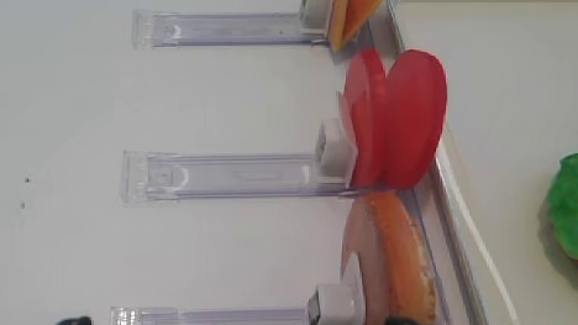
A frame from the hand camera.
Measured across, the tomato slice located at [418, 79] comes to 2.9cm.
Lengthwise, the tomato slice located at [418, 79] comes in at around 7.8cm.
